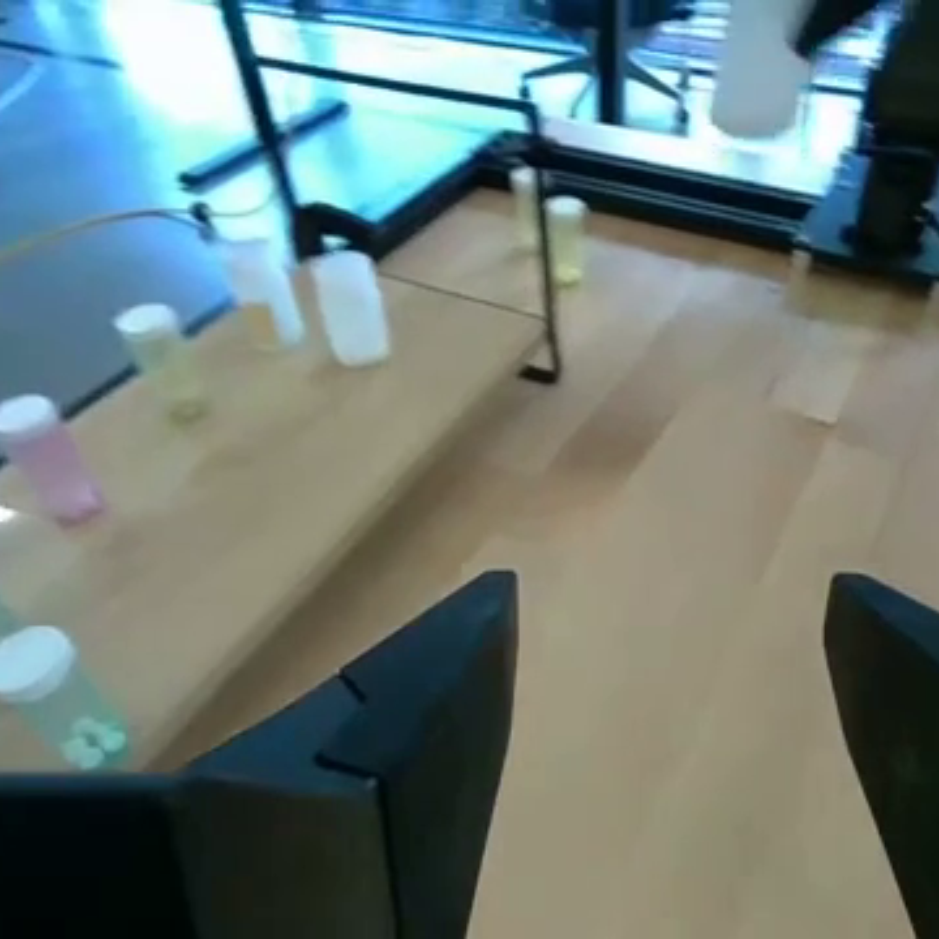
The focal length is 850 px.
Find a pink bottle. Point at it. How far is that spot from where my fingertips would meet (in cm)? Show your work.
Where the fingertips would meet: at (672, 624), depth ~ 11.0 cm
Pink bottle: at (27, 431), depth ~ 37.3 cm
Forward = object depth - fingertip depth = 37.3 - 11.0 = 26.3 cm
Right of the fingertips ~ -26.3 cm
Down from the fingertips ~ -3.9 cm
Straight-line distance = sqrt(forward**2 + right**2 + down**2) = sqrt(26.3**2 + (-26.3)**2 + (-3.9)**2) = 37.4 cm
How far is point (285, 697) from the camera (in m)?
0.390
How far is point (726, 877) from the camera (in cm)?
32.9
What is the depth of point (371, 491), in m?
0.426
